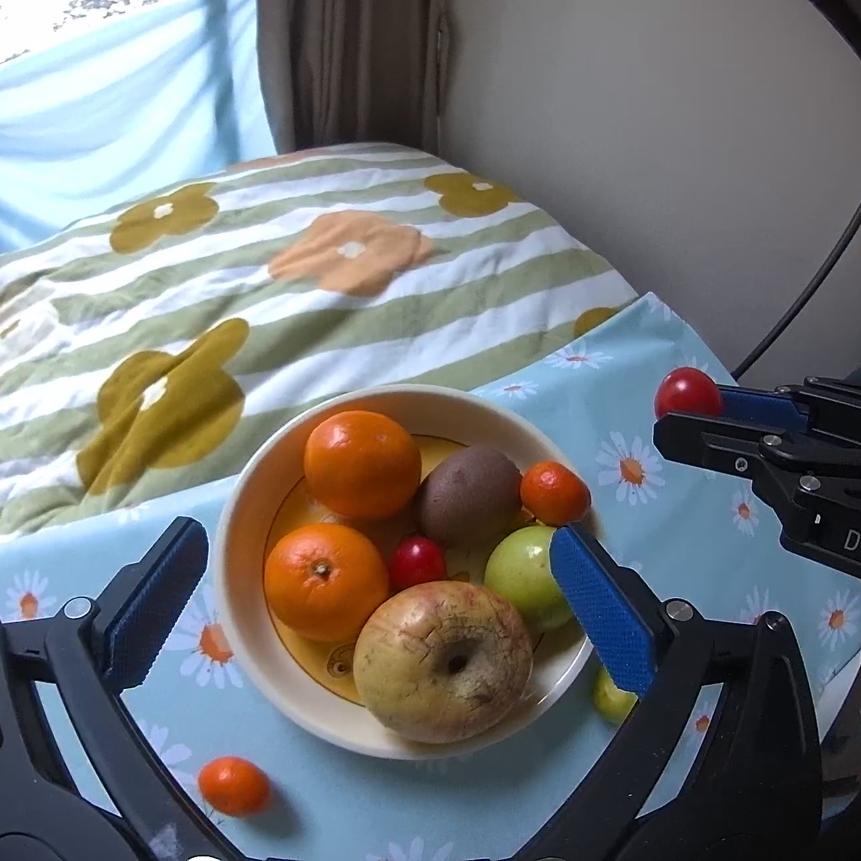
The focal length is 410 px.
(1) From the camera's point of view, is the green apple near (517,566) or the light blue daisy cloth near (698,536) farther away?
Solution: The light blue daisy cloth.
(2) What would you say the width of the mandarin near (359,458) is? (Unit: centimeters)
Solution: 5.8 cm.
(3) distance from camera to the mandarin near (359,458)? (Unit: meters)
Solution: 0.190 m.
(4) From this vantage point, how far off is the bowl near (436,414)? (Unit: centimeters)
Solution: 24.4 cm.
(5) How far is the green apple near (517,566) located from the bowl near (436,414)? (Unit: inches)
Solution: 4.2 in.
